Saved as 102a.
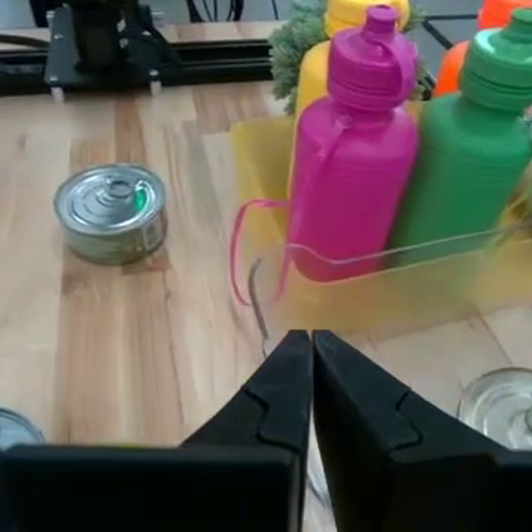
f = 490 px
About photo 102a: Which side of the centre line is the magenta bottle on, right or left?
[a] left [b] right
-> b
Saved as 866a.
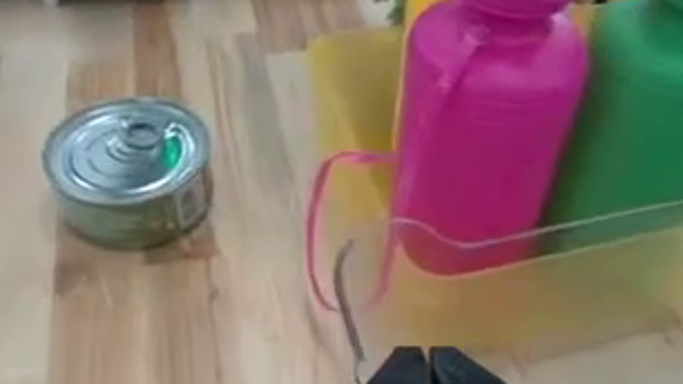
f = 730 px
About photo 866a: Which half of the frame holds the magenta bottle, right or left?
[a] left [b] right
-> b
